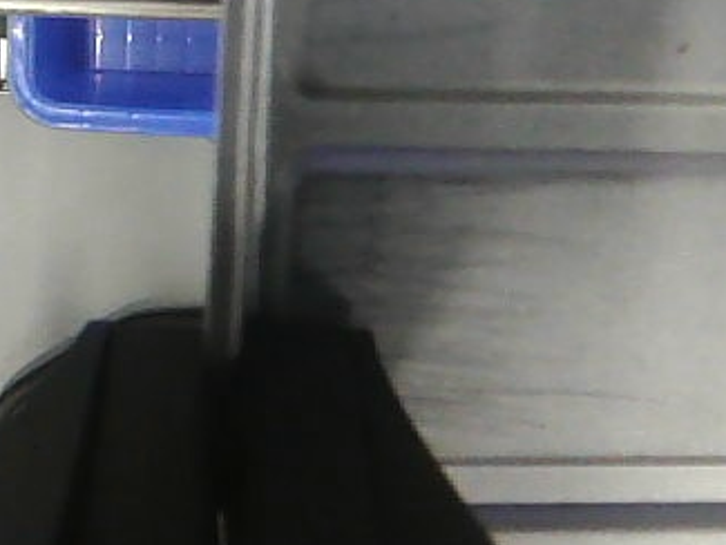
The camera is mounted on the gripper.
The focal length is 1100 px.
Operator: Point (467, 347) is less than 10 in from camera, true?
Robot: yep
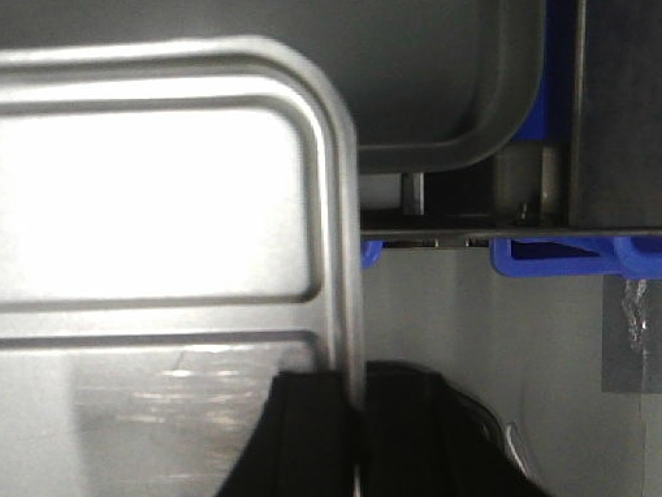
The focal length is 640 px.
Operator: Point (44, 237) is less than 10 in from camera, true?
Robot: yep
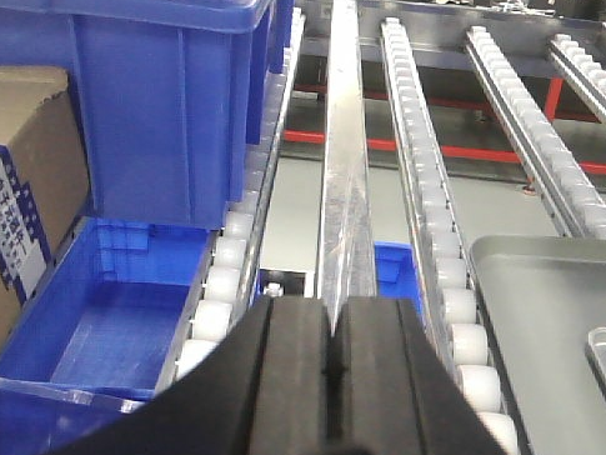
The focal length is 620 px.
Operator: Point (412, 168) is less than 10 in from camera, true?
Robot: nope
